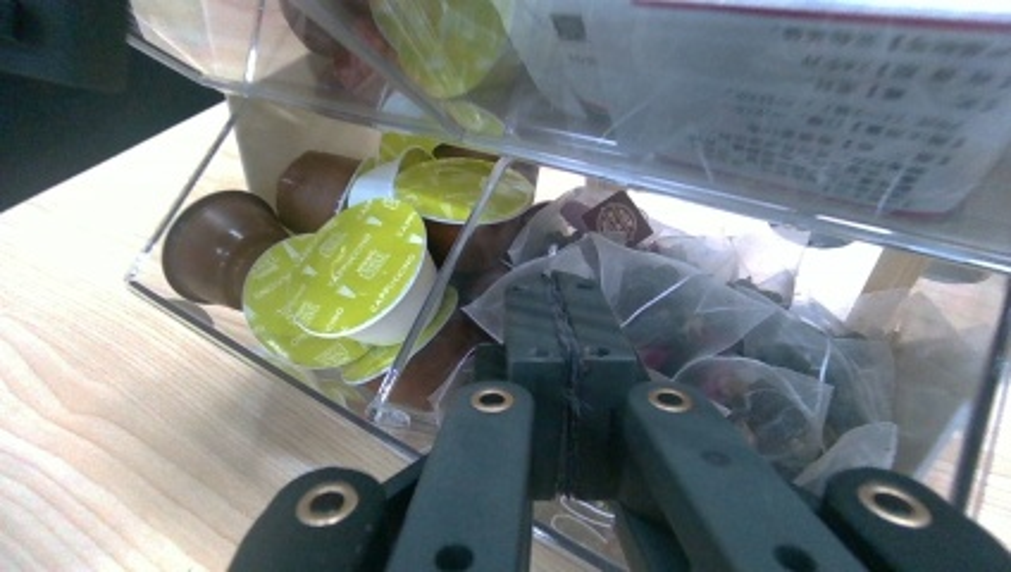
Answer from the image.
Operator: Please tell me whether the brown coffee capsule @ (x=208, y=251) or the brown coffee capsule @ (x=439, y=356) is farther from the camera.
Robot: The brown coffee capsule @ (x=208, y=251)
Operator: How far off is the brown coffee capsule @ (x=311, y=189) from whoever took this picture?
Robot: 8.7 inches
